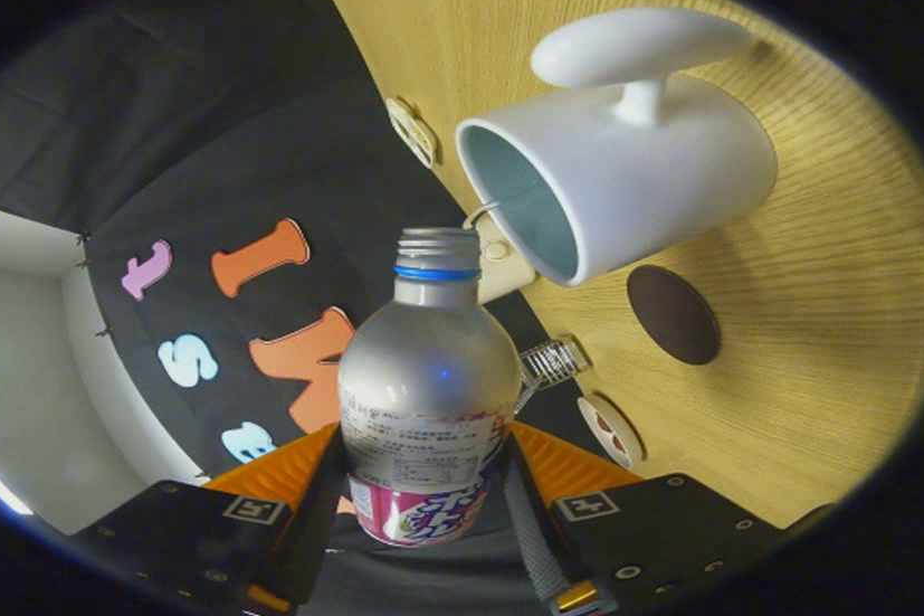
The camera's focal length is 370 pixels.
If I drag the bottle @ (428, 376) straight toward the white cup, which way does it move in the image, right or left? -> Right
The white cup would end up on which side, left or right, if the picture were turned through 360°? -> Right
